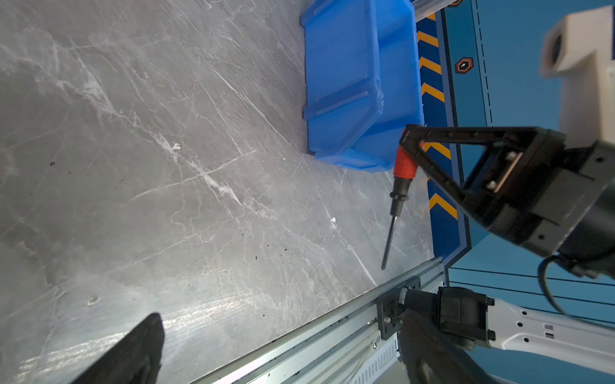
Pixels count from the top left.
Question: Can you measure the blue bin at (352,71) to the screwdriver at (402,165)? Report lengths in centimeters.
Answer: 14.8 cm

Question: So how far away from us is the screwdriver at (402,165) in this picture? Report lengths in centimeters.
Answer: 21.5 cm

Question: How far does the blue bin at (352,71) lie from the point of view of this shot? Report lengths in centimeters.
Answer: 30.2 cm

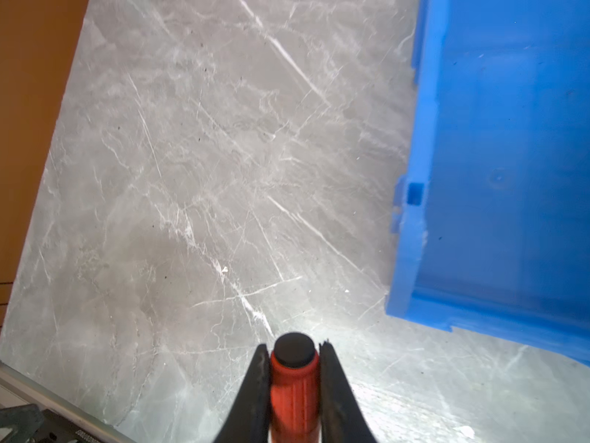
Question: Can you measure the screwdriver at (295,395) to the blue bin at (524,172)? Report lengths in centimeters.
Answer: 24.0 cm

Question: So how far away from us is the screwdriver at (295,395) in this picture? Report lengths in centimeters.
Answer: 6.9 cm

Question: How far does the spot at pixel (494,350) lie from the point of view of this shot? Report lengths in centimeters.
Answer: 19.3 cm

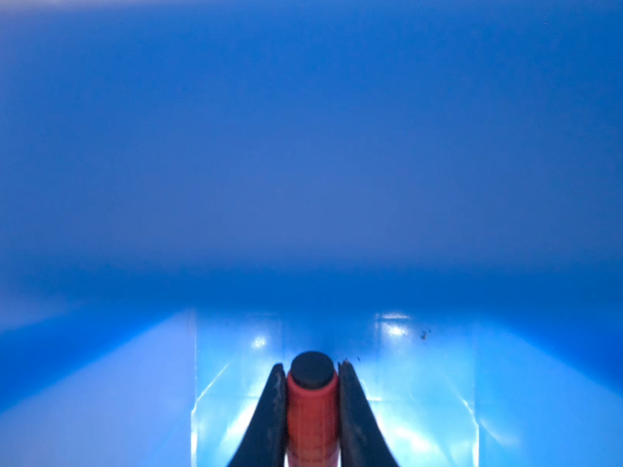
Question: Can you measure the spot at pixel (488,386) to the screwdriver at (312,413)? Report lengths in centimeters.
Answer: 8.1 cm

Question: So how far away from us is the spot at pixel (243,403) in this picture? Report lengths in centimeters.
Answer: 12.2 cm

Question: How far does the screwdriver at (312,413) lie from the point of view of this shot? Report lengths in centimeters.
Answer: 7.3 cm

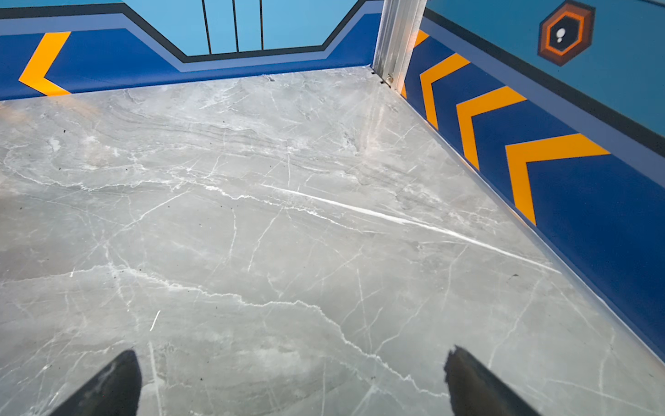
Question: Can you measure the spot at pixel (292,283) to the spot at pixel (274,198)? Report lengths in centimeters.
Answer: 7.5 cm

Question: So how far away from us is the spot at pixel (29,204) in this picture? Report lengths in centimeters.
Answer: 21.7 cm

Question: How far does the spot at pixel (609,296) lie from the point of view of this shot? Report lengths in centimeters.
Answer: 29.1 cm

